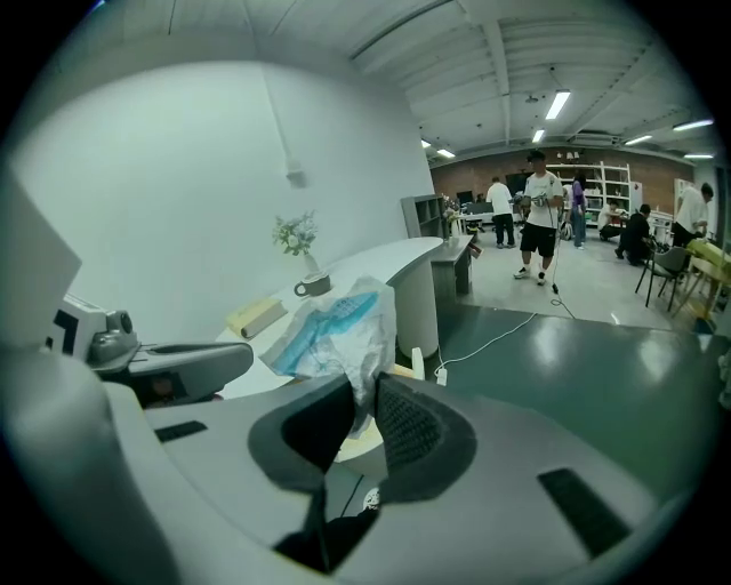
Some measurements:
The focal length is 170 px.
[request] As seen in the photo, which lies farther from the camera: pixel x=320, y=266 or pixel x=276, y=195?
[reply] pixel x=320, y=266
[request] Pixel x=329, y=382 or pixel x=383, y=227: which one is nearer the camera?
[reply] pixel x=329, y=382
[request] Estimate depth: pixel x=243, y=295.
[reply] approx. 66.3 cm
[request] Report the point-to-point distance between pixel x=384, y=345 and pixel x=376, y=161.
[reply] approx. 146.7 cm
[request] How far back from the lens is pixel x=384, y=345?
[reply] approx. 9.9 cm
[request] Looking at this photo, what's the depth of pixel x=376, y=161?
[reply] approx. 113.8 cm
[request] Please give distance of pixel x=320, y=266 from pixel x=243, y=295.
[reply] approx. 42.1 cm
